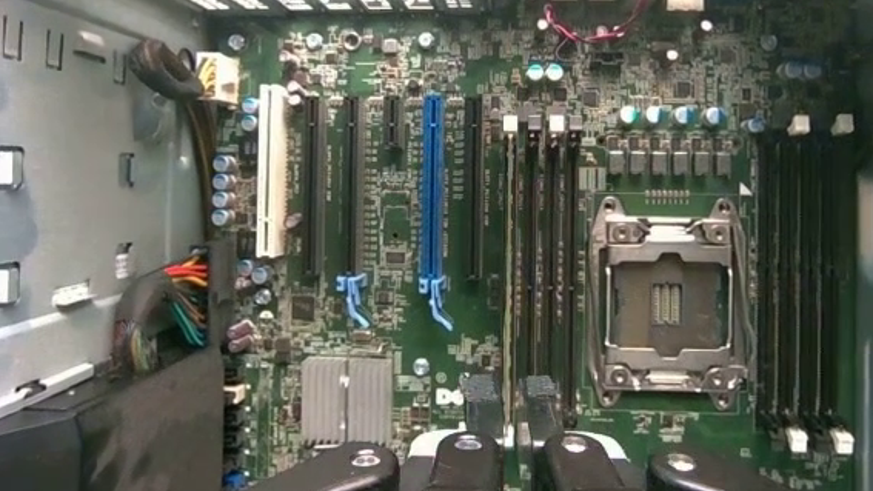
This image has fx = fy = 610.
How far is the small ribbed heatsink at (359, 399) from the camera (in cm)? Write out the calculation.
Real size ≈ 4.4 cm
Endpoints: (302, 399), (391, 399)
Apparent size = 391 - 302 = 89 px
Distance from the camera = focal length × real size / apparent size = 610 × 4.4 / 89 = 30.2 cm
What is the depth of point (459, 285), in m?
0.31
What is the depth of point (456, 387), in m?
0.30
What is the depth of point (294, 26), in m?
0.32
